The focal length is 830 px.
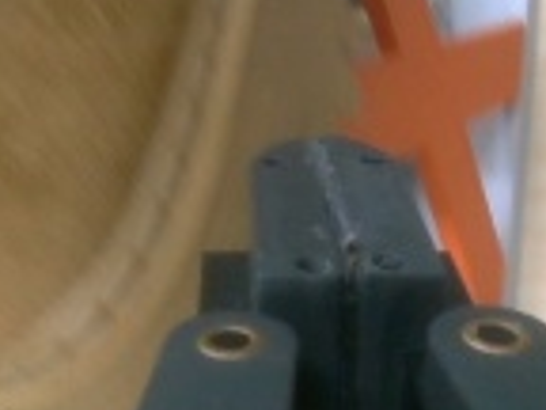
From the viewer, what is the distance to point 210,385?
0.226 feet

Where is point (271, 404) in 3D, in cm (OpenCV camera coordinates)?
(0.0, 1.6, 6.7)

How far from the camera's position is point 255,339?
0.245 feet

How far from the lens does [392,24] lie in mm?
252

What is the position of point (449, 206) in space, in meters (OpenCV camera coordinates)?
(0.059, 0.000, 0.282)

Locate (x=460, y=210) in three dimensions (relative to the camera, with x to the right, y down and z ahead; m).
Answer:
(0.064, 0.002, 0.288)

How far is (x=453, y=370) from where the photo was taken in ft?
0.232

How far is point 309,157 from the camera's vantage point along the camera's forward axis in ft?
0.405

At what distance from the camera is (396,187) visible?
0.353 ft

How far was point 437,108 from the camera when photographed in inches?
10.89

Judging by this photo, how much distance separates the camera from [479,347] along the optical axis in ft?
0.244

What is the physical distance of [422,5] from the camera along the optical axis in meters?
0.267
